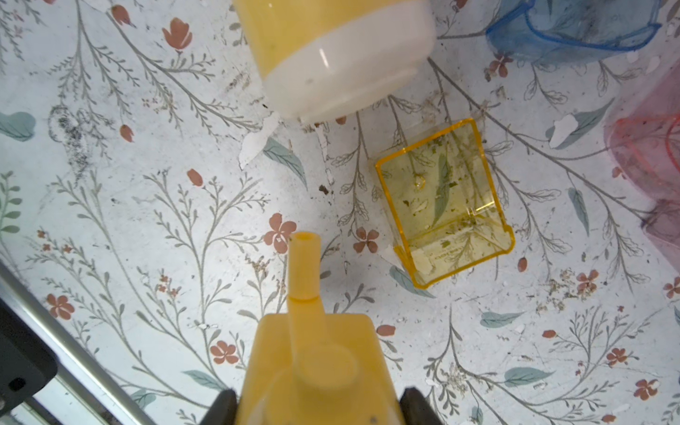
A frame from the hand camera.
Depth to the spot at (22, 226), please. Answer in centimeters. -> 15.6
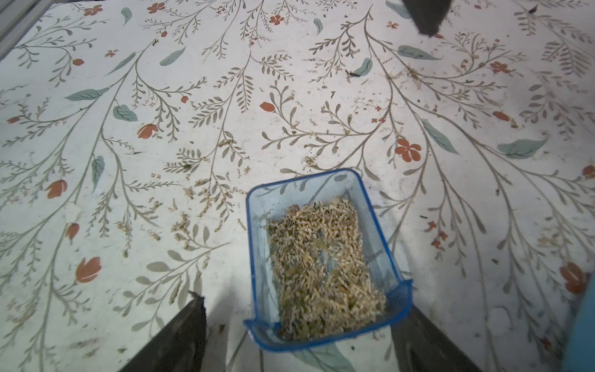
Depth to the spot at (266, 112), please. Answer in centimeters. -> 15.7
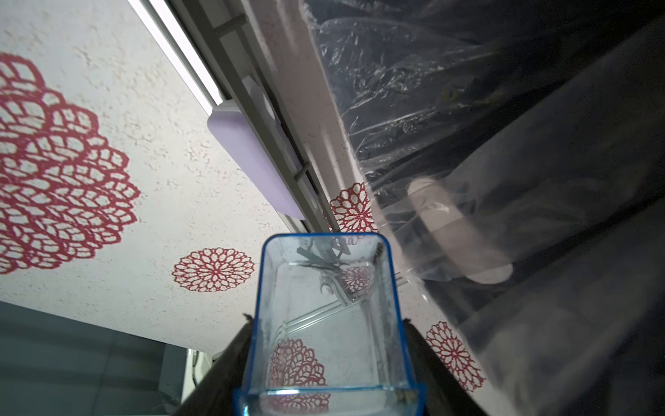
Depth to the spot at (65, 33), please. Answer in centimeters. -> 22.5
